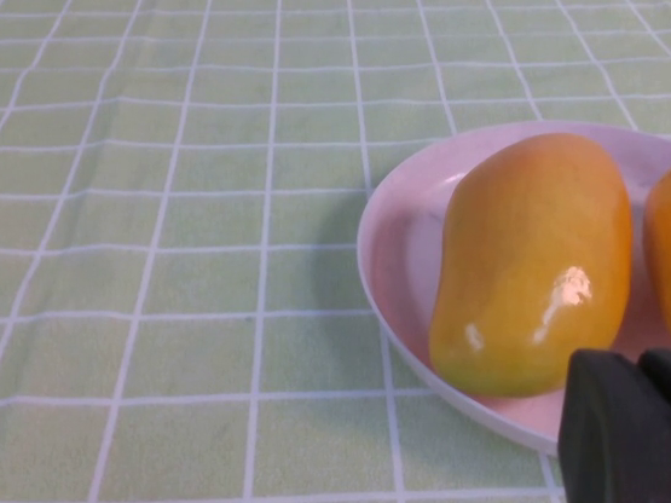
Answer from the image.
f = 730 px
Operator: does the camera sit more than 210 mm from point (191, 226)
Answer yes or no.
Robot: yes
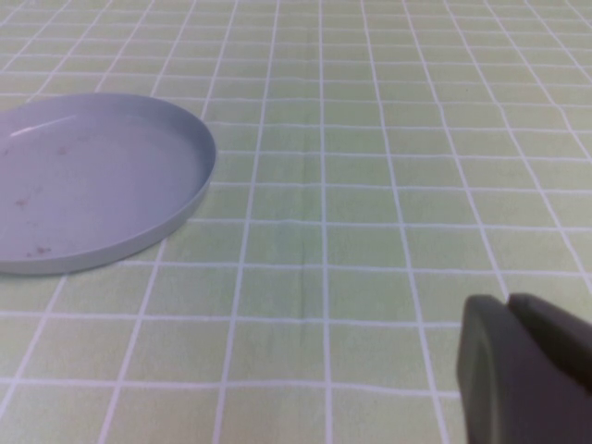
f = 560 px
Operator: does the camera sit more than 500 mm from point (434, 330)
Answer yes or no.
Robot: no
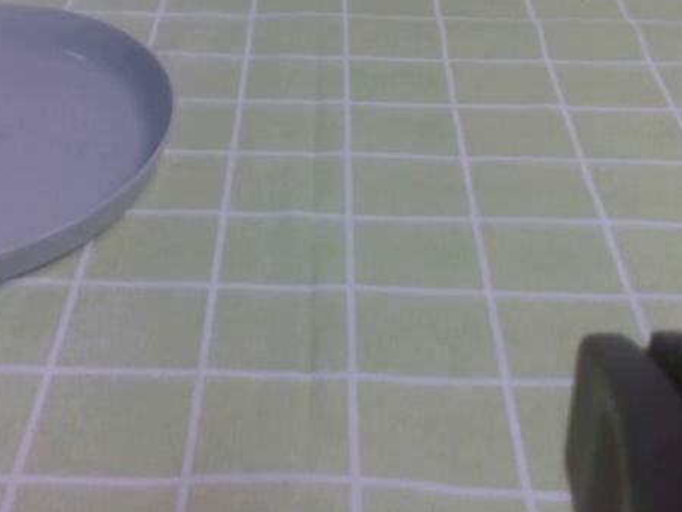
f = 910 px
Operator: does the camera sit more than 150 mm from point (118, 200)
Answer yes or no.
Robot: yes
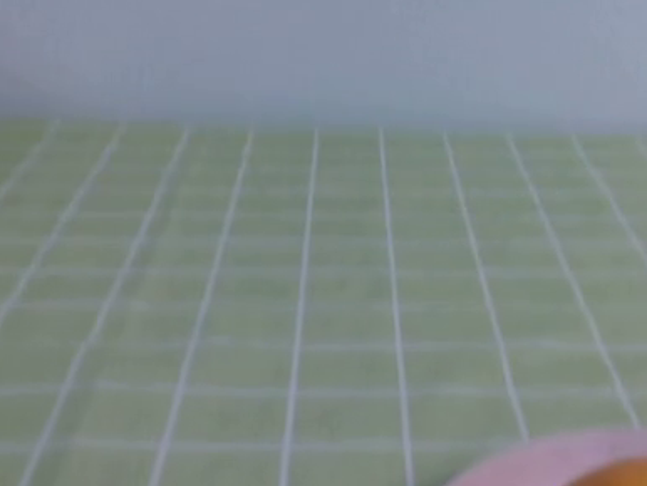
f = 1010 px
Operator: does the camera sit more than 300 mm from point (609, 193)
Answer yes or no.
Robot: yes
